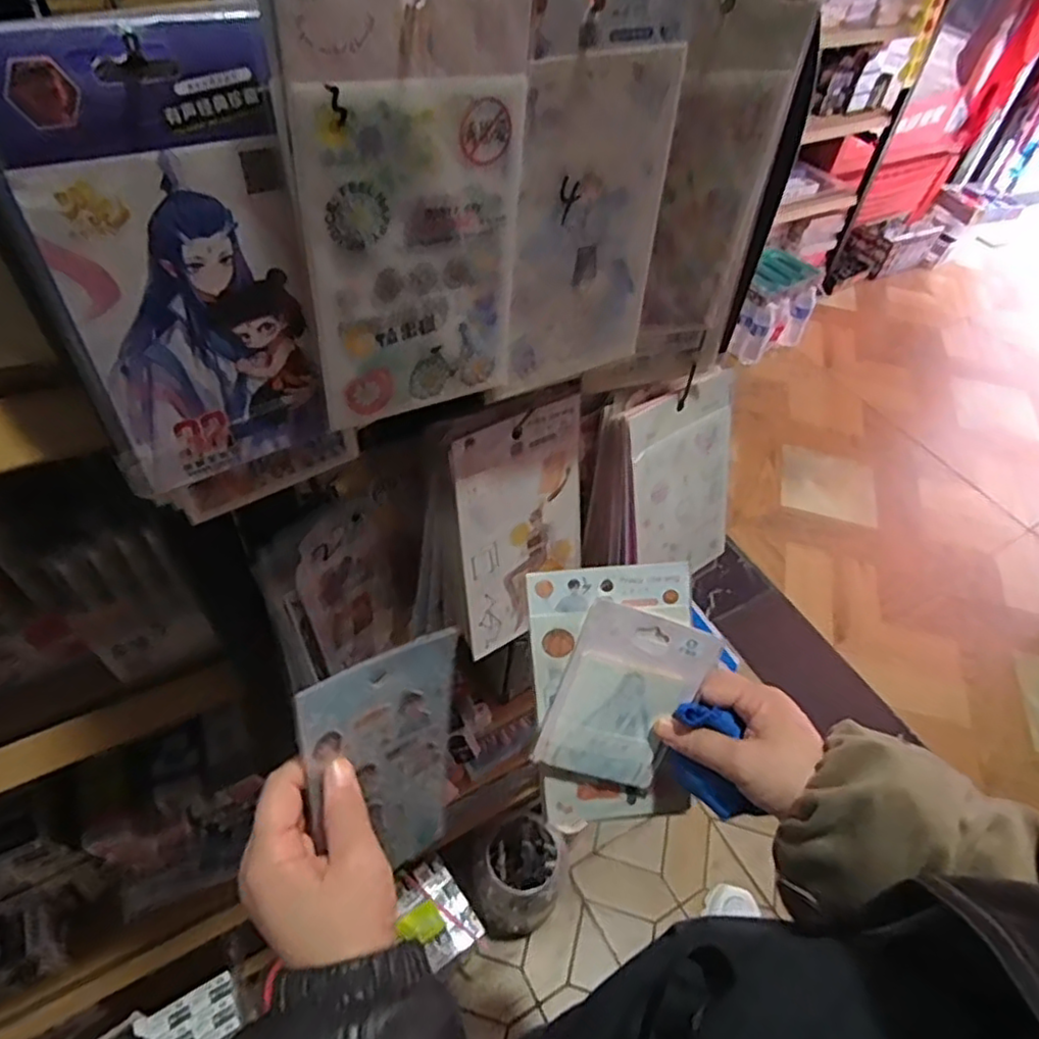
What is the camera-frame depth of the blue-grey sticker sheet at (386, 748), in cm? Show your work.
Opposite edges: (409, 642), (394, 870)
Real size across the view ≈ 13.4 cm
Size in the image = sqrt((409 - 394)^2 + (870 - 642)^2) = 228 px
Focal length ≈ 670 px
Distance = focal length * real size / size in the image = 670 * 13.4 / 228 = 39.4 cm
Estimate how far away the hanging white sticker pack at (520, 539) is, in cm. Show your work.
Opposite edges: (577, 394), (476, 660)
Real size across the view ≈ 20.0 cm
Size in the image = sqrt((577 - 476)^2 + (660 - 394)^2) = 285 px
Distance = focal length * real size / size in the image = 670 * 20.0 / 285 = 47.0 cm
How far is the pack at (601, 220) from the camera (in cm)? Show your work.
Opposite edges: (611, 47), (575, 377)
Real size across the view ≈ 16.6 cm
Size in the image = sqrt((611 - 575)^2 + (377 - 47)^2) = 332 px
Distance = focal length * real size / size in the image = 670 * 16.6 / 332 = 33.5 cm
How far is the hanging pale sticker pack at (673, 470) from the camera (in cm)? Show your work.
Opposite edges: (702, 375), (696, 572)
Real size across the view ≈ 15.4 cm
Size in the image = sqrt((702 - 696)^2 + (572 - 375)^2) = 197 px
Distance = focal length * real size / size in the image = 670 * 15.4 / 197 = 52.4 cm
